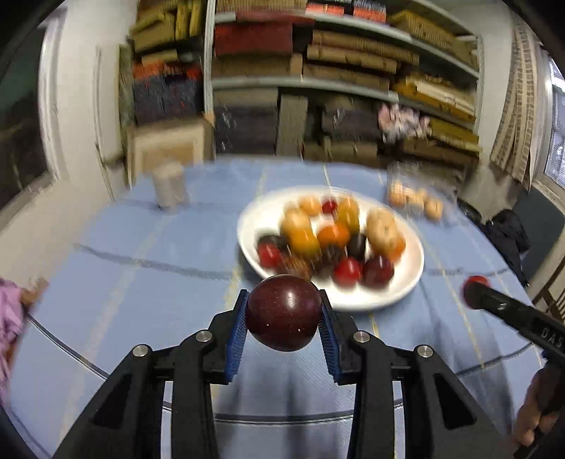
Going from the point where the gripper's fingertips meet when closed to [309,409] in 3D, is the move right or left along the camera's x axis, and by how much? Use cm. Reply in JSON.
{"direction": "right", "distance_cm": 2.2}

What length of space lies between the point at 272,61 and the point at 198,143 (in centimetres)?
65.1

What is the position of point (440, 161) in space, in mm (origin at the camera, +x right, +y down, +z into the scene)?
(1069, -537, 1131)

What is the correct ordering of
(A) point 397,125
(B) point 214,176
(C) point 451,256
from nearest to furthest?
1. (C) point 451,256
2. (B) point 214,176
3. (A) point 397,125

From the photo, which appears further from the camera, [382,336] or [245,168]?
[245,168]

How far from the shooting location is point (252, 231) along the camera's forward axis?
0.960 ft

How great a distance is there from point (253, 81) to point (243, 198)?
101.3 cm

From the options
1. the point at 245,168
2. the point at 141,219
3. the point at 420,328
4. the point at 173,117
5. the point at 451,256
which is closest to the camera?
the point at 420,328

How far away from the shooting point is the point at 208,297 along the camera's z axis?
0.232 meters

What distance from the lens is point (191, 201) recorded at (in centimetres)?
41.3

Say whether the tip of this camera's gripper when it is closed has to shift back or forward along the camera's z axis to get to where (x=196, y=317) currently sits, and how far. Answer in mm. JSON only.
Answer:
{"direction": "forward", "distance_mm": 79}

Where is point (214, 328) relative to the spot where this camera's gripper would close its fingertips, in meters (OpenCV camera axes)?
(-0.030, 0.004, -0.043)

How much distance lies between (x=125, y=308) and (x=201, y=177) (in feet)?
1.288

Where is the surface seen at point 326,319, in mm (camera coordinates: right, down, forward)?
(20, 37, 96)

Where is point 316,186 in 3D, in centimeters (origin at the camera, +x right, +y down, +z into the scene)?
(7.5, -12.4, 48.6)

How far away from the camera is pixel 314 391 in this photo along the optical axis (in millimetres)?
156

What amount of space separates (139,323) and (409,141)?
1.439 m

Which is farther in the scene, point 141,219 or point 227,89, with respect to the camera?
point 227,89

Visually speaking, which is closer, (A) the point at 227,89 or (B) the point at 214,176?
(B) the point at 214,176

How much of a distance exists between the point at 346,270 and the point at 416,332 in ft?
0.374

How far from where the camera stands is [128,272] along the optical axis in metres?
0.248

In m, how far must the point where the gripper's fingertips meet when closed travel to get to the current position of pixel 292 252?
0.134

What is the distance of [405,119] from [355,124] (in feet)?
1.081

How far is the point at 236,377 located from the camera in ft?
0.535

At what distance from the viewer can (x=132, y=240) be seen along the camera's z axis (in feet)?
0.987

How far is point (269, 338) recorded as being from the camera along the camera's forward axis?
0.096m

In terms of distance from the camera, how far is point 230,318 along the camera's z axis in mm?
93
